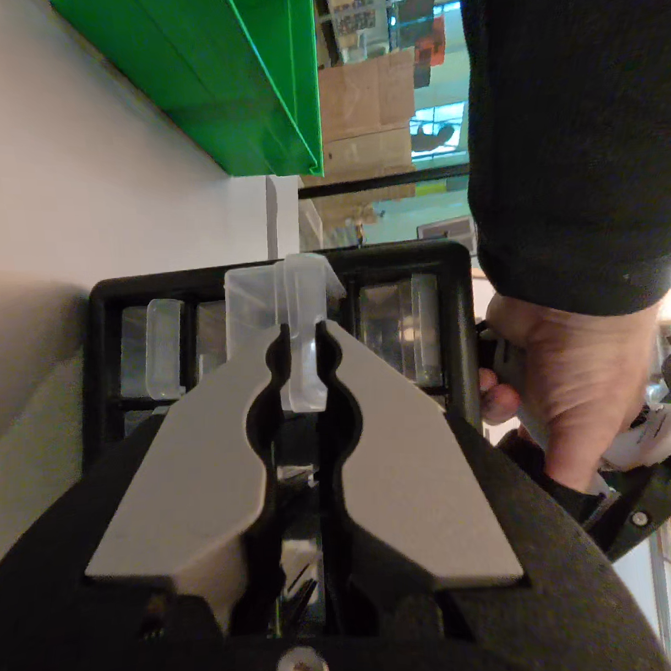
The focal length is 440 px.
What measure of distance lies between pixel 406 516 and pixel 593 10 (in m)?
0.129

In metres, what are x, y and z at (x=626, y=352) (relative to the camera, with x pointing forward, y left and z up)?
(0.211, -0.131, -0.009)

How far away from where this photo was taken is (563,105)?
5.45 inches

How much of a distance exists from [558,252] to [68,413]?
24.9cm

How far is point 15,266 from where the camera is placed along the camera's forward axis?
0.688 ft

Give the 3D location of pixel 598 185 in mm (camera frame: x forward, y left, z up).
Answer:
(151, -82, 46)

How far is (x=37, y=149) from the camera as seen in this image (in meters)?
0.232

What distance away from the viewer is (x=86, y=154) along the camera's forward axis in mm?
270

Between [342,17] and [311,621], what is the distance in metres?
5.950

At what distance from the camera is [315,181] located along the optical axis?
387.8 cm

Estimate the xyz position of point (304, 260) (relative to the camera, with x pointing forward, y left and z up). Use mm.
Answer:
(158, 12, 25)

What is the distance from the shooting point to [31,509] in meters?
0.202

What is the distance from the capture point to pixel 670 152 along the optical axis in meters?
0.139

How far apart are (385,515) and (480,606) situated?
18 millimetres

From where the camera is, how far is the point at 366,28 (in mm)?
5177

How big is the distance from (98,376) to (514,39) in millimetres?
237

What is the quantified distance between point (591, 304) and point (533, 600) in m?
0.165

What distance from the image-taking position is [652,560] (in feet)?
13.401
